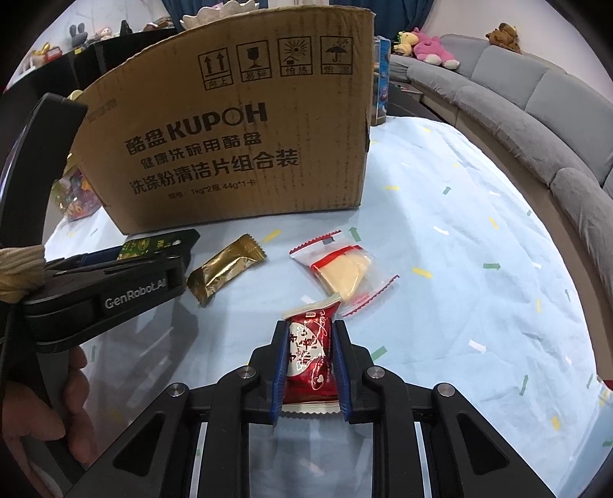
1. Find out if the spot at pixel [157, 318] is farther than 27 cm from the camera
Nope.
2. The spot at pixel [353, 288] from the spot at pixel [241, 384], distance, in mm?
Estimated: 88 mm.
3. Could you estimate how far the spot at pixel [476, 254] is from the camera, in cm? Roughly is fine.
Roughly 15 cm from the viewpoint.
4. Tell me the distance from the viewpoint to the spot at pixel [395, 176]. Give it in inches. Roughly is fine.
Depth: 8 in.
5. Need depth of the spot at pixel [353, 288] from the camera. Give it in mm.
About 137 mm from the camera.
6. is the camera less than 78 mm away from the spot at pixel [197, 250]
Nope.
